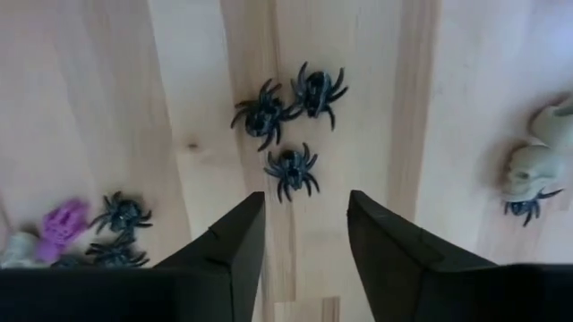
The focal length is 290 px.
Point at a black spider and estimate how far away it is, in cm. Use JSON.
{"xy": [293, 165], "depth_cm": 15.3}
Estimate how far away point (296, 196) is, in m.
0.161
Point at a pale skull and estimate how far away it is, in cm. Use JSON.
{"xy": [535, 165], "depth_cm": 15.1}
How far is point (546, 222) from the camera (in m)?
0.182
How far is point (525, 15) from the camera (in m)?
0.139
